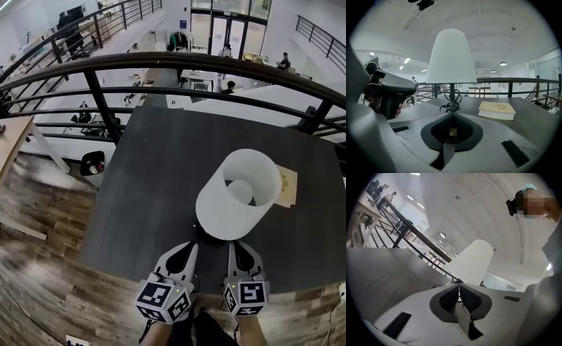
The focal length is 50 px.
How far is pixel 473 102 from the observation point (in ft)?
1.689

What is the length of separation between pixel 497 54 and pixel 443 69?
5.441m

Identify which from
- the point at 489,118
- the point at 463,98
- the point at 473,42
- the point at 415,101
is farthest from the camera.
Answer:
the point at 473,42

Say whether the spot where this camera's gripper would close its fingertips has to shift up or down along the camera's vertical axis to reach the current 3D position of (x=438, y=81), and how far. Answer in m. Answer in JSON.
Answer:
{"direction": "up", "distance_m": 0.065}

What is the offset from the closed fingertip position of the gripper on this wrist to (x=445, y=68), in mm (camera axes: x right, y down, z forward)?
(-13, -94, 6)

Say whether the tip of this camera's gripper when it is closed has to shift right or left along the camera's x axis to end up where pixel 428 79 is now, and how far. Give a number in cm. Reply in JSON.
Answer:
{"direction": "left", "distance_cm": 5.8}

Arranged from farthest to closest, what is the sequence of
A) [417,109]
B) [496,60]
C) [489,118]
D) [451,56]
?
[496,60] → [417,109] → [489,118] → [451,56]

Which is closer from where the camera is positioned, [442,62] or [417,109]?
[442,62]

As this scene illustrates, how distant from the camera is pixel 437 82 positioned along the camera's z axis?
112 mm

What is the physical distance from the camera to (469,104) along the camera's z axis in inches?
18.51

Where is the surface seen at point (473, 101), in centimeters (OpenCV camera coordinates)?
(22.5, 17.5, 54.3)

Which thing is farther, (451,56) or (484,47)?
(484,47)

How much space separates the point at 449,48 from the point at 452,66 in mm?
57

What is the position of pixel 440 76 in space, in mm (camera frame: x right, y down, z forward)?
(-32, -23, 112)

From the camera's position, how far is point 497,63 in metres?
4.201

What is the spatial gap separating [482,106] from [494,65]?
6714 millimetres

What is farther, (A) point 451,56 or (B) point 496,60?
(B) point 496,60

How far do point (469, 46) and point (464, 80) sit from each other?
396.0cm

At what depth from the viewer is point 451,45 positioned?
115mm

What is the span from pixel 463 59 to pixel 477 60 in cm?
530.9

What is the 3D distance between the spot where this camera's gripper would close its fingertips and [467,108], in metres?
0.340

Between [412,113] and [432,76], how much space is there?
39.0 centimetres

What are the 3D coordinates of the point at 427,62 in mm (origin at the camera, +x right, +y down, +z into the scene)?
(-1419, -1264, 2382)

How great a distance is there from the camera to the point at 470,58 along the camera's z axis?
0.115m

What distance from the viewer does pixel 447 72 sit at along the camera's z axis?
0.110 meters

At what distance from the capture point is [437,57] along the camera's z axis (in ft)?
0.392

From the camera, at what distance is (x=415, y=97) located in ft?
3.823
